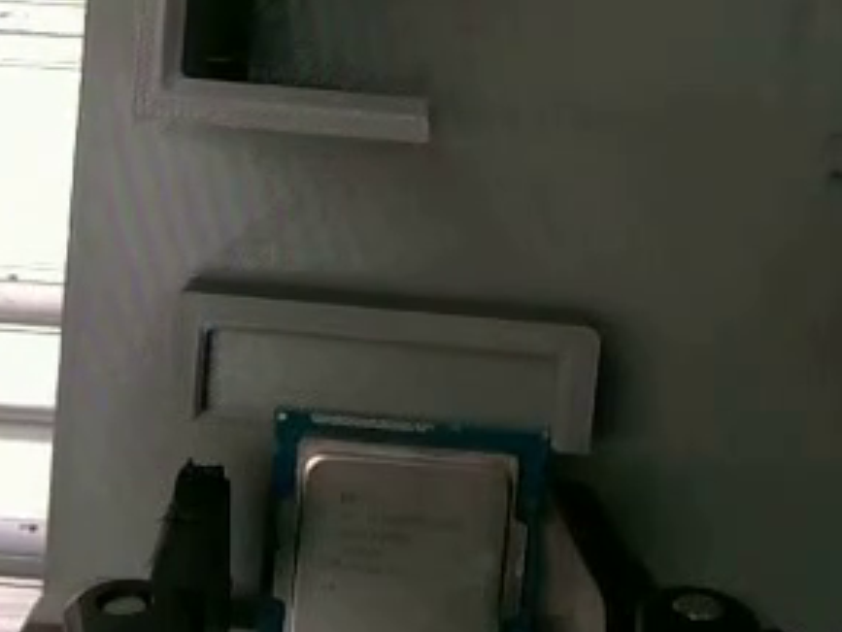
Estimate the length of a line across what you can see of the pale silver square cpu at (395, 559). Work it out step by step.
True span ≈ 3.1 cm
Opposite edges: (288, 551), (515, 570)
Apparent span = √((515 - 288)² + (570 - 551)²) = 228 px
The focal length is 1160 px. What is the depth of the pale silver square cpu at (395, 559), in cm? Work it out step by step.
Distance from the camera = focal length · true span / apparent span = 1160 · 3.1 / 228 = 15.8 cm
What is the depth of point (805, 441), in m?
0.17
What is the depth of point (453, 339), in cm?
15.7
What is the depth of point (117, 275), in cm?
16.7
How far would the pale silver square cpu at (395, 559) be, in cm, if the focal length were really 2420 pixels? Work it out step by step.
Distance from the camera = focal length · true span / apparent span = 2420 · 3.1 / 228 = 32.9 cm
